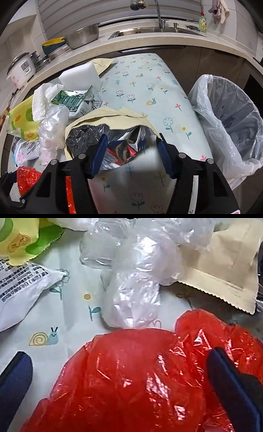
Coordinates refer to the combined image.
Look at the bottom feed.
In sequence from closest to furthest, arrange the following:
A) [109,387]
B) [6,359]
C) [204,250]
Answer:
[109,387]
[6,359]
[204,250]

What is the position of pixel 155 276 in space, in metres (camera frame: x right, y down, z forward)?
(0.015, -0.030, 0.150)

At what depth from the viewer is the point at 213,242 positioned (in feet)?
0.536

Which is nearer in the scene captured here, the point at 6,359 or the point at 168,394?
the point at 168,394

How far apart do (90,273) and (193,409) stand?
130mm

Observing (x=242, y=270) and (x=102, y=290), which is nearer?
(x=242, y=270)

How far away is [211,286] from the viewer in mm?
166

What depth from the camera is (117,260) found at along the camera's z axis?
0.511 feet

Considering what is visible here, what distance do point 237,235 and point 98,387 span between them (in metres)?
0.140

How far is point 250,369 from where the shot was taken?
0.384 ft

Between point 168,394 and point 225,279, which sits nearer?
point 168,394

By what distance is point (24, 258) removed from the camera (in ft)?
0.498

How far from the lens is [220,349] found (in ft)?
0.360

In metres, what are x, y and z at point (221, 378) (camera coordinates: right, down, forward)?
(0.039, 0.024, 0.102)

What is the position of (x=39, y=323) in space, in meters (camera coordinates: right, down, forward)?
(-0.062, 0.000, 0.161)

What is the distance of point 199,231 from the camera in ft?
0.516

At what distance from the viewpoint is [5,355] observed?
14.7 centimetres

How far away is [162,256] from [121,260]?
0.026m

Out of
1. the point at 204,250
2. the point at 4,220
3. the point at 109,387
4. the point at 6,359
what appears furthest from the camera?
the point at 204,250

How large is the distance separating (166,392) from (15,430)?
9.7 centimetres

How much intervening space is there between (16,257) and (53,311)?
4.5cm

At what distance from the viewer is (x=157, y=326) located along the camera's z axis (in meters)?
0.174

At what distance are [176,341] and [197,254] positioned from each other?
0.084m
